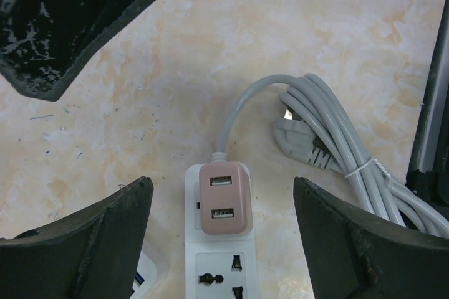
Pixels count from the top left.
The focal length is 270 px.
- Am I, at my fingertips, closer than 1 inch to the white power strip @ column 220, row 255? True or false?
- false
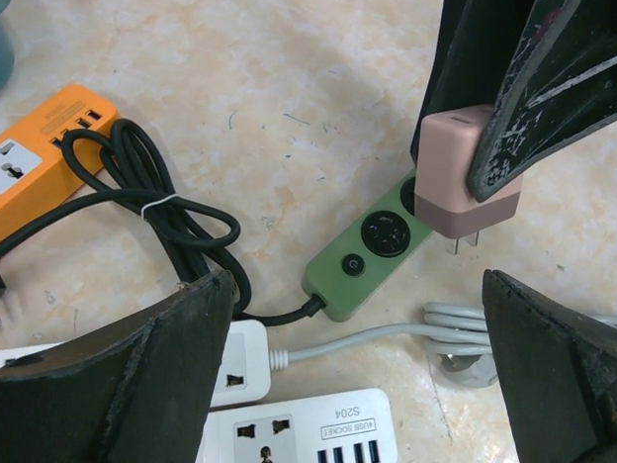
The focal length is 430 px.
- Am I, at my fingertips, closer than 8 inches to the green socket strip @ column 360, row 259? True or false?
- true
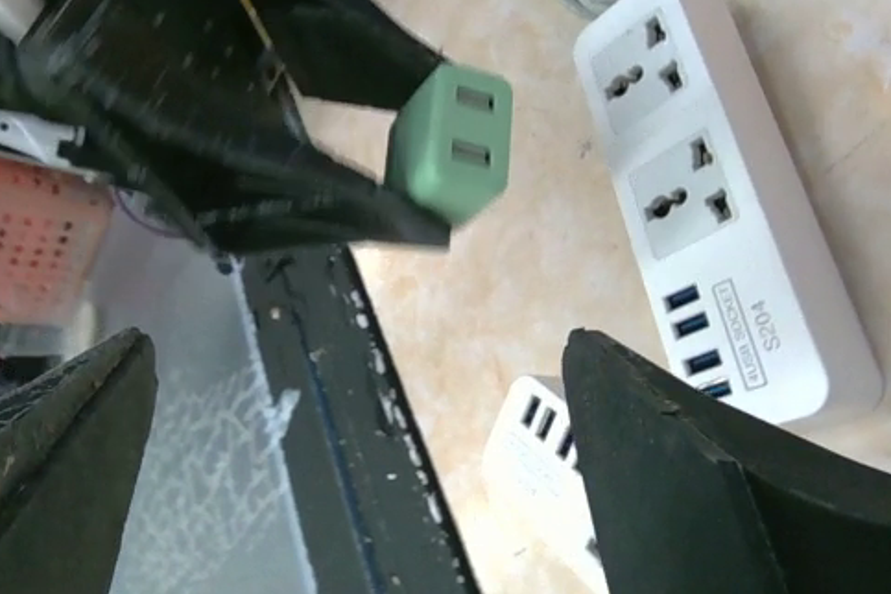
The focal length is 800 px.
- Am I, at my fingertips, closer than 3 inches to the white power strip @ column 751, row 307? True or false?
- false
